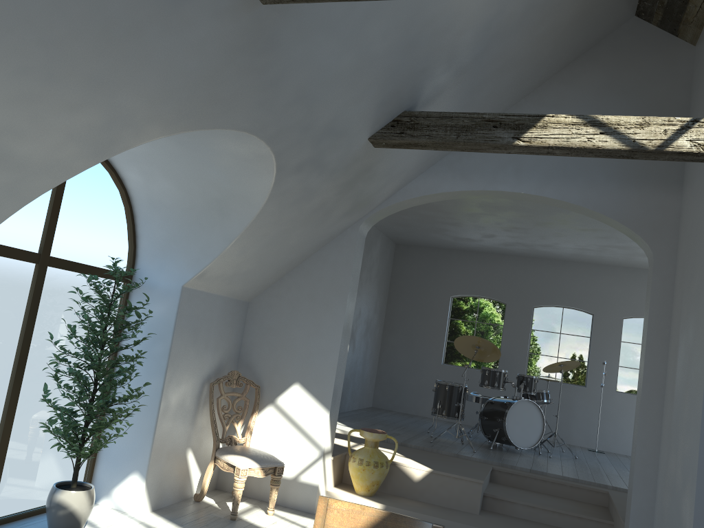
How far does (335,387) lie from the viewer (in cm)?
569

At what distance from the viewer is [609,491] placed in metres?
6.25

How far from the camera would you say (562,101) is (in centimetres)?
545

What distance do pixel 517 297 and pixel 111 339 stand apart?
7578mm

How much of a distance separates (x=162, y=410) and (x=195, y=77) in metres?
2.88

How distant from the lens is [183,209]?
4.86 meters

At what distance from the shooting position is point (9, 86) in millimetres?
2537

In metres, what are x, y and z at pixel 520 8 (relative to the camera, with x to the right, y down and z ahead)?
(1.17, -1.77, 4.23)

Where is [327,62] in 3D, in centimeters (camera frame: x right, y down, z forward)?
(-14, -118, 356)

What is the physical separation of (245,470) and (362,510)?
3.08 meters

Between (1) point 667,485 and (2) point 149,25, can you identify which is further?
(1) point 667,485

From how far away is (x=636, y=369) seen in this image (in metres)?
9.66

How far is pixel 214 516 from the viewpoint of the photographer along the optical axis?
5005mm

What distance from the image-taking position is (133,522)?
15.0 ft

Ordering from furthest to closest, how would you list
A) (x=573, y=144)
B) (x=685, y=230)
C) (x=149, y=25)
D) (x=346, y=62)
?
(x=685, y=230)
(x=573, y=144)
(x=346, y=62)
(x=149, y=25)

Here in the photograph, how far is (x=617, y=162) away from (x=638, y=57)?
96 cm

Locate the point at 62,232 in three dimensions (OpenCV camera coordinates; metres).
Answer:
(-2.09, -0.23, 4.40)

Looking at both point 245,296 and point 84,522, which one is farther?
point 245,296

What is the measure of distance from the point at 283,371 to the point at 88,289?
1969mm

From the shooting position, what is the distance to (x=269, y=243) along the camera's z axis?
204 inches

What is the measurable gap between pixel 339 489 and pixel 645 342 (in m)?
3.10

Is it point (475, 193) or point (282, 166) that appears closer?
point (282, 166)

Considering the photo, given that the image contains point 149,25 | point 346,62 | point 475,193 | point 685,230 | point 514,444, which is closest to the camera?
point 149,25
